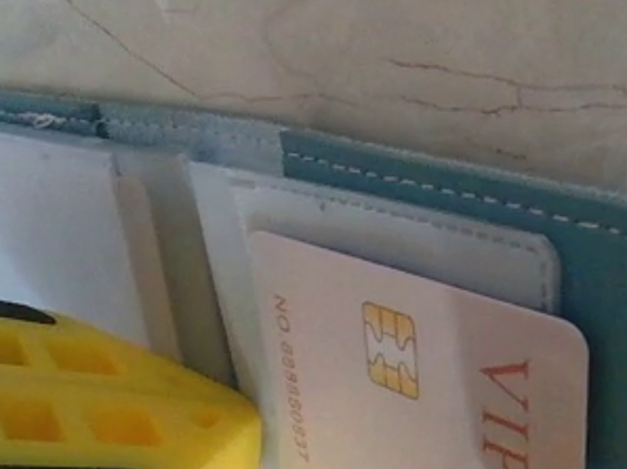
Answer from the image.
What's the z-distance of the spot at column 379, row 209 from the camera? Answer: around 10.3 centimeters
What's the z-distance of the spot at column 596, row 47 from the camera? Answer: around 8.5 centimeters
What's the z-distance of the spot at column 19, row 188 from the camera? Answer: around 15.8 centimeters
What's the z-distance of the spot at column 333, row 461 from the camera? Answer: around 12.1 centimeters
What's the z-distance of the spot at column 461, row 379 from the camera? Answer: around 9.8 centimeters
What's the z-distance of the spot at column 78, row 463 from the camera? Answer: around 10.1 centimeters
